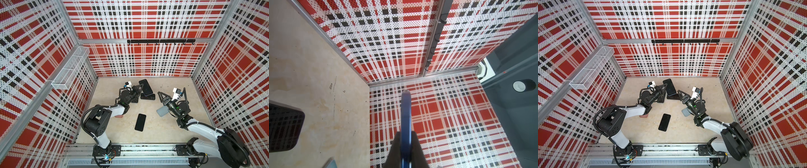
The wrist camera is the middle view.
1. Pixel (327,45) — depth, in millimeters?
Around 355 millimeters.
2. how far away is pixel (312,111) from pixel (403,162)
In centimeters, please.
My estimate is 31.8 centimeters.
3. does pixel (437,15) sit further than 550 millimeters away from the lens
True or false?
false
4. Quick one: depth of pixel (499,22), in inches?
Maybe 18.0 inches.
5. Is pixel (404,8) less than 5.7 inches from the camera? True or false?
false
